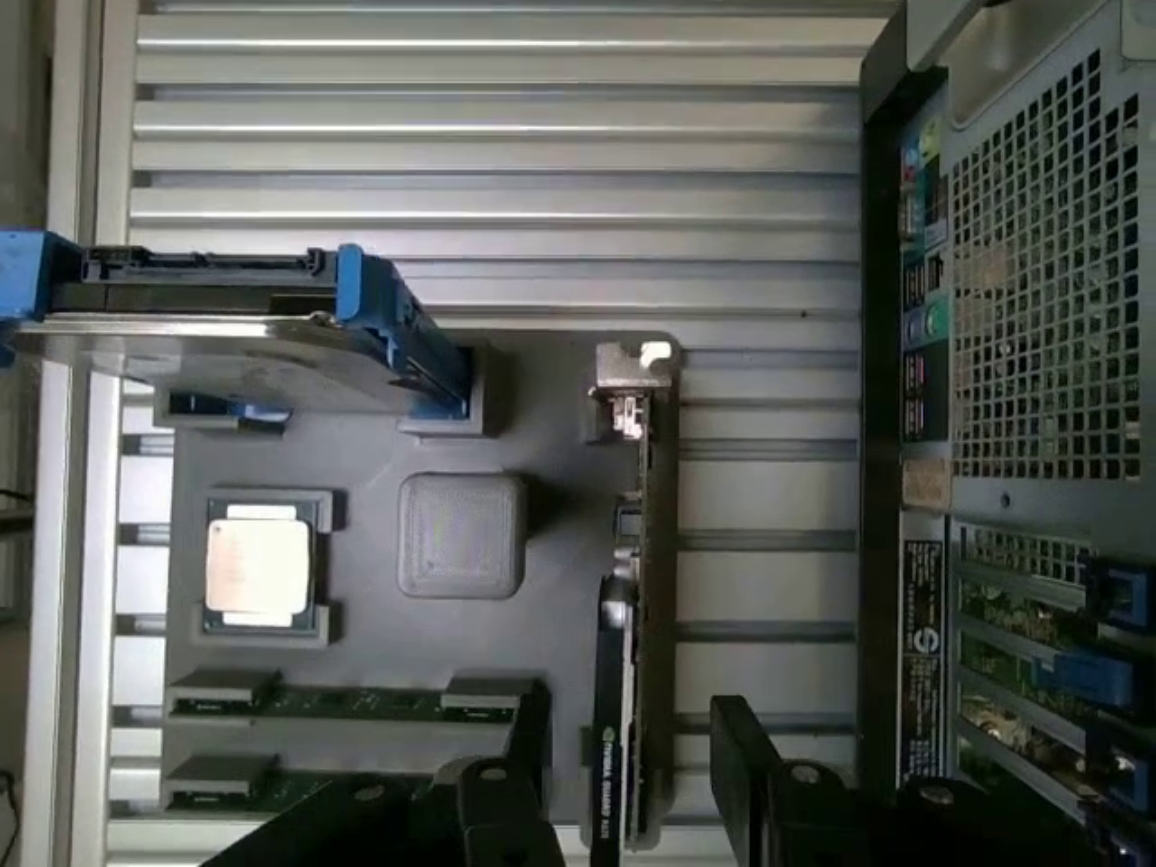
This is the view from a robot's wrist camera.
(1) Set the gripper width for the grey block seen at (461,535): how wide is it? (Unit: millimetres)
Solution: 30
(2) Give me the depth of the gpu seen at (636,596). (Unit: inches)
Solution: 9.0
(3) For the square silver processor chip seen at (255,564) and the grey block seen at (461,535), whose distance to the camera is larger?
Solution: square silver processor chip
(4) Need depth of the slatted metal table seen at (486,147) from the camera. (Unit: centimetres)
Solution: 32.0
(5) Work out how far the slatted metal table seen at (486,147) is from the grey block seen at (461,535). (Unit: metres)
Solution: 0.221
